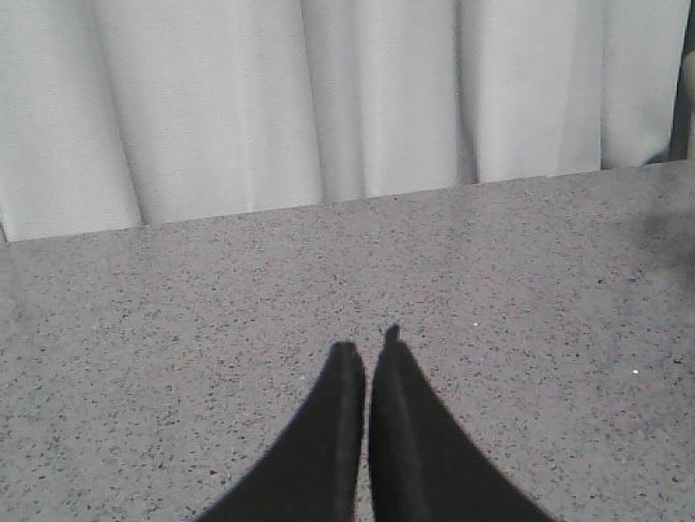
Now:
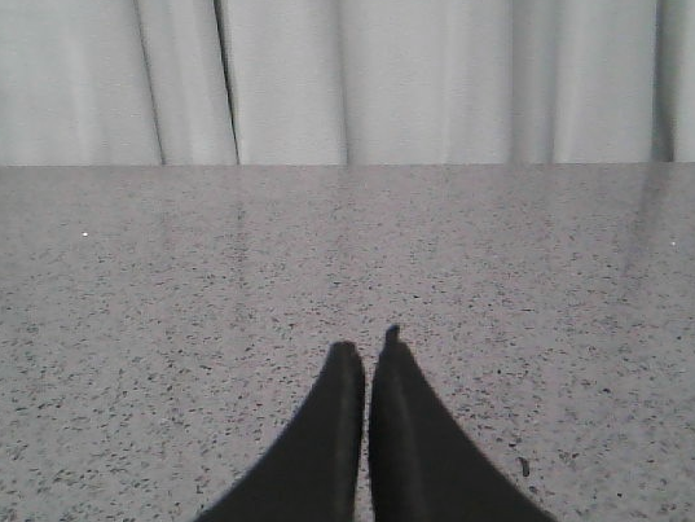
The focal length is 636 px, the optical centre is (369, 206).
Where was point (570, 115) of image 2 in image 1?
[376, 150]
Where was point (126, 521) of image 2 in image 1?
out of view
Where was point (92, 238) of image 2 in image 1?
out of view
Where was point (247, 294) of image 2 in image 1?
[8, 507]
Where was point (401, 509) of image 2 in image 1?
on the gripper
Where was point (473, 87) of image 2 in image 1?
[270, 134]
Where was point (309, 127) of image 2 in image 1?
[86, 192]
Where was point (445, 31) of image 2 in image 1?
[232, 78]
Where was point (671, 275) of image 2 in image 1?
[474, 378]
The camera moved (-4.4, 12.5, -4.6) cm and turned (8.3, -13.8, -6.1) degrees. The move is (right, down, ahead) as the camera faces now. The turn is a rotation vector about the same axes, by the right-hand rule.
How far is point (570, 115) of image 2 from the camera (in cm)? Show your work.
Same point in image 1: (376, 150)
Lens distortion: small
Without the rotation = (376, 150) rotated by (-8.3, 13.8, 6.1) degrees = (534, 252)
Disparity in y = 252 − 115 = 137 px
Pixels from centre = 252 − 206 = 46 px
Depth = (focal length × move down − pixels from centre × move ahead) / disparity = (636 × 12.5 − 46 × (-4.6)) / 137 = (7950 − (-211.6)) / 137 = 8161.6 / 137 = 59.6 cm
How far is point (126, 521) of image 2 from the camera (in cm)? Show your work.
Same point in image 1: out of view, so can't triangulate
Estimated depth ≈ 21.8 cm
